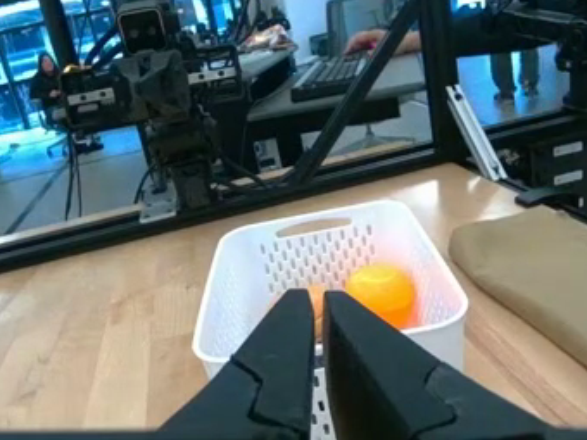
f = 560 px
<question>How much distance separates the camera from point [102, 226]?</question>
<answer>It's about 0.785 meters away.</answer>
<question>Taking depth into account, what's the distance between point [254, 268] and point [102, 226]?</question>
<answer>My estimate is 0.398 meters.</answer>
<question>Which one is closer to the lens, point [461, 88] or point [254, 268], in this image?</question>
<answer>It looks like point [254, 268] is nearer.</answer>
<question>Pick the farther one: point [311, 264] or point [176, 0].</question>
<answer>Point [176, 0] is more distant.</answer>
